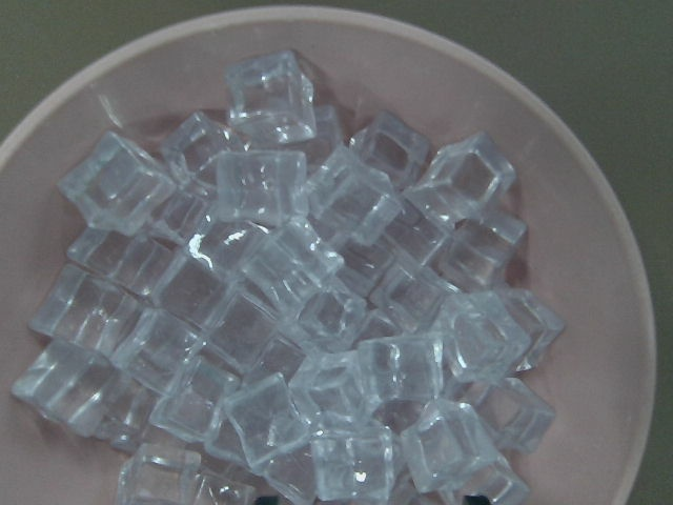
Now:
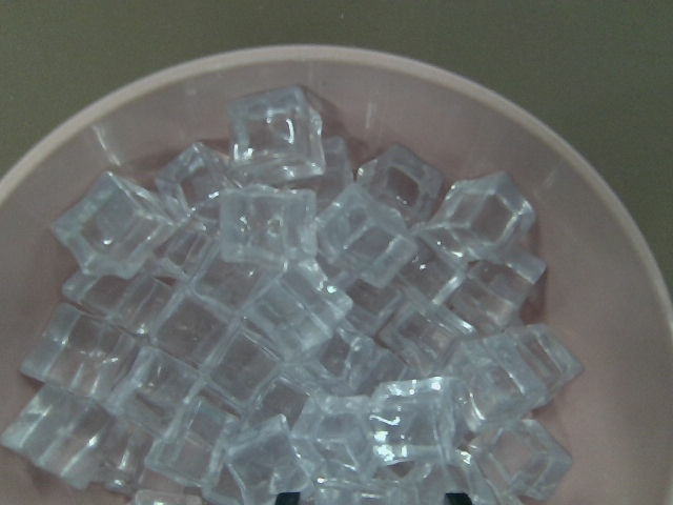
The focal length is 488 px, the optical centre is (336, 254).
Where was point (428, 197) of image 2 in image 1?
[416, 164]
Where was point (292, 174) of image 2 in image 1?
[286, 136]
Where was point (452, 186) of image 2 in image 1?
[438, 152]
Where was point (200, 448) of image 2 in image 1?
[201, 406]
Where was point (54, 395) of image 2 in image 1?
[60, 350]
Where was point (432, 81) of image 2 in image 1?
[415, 42]
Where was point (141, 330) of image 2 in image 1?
[143, 292]
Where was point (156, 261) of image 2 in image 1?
[152, 223]
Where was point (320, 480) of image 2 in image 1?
[317, 433]
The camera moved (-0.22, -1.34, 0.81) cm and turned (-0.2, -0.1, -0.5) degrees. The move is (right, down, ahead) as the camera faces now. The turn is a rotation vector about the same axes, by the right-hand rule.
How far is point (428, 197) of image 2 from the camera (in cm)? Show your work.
In image 1: (416, 164)
Lens distortion: small
Corrected for the turn = (416, 164) rotated by (0.2, 0.1, 0.5) degrees = (418, 163)
Disparity in y = 163 - 197 = -34 px
Pixels from centre = 163 - 254 = -91 px
Depth = (focal length · move down - pixels from centre · move ahead) / disparity = (488 · (-1.34) - (-91) · 0.81) / (-34) = (-653.92 - (-73.71)) / (-34) = -580.21 / (-34) = 17.1 cm
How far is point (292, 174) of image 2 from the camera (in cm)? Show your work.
In image 1: (286, 136)
Lens distortion: small
Corrected for the turn = (286, 136) rotated by (0.2, 0.1, 0.5) degrees = (288, 134)
Disparity in y = 134 - 174 = -40 px
Pixels from centre = 134 - 254 = -120 px
Depth = (focal length · move down - pixels from centre · move ahead) / disparity = (488 · (-1.34) - (-120) · 0.81) / (-40) = (-653.92 - (-97.2)) / (-40) = -556.72 / (-40) = 13.9 cm
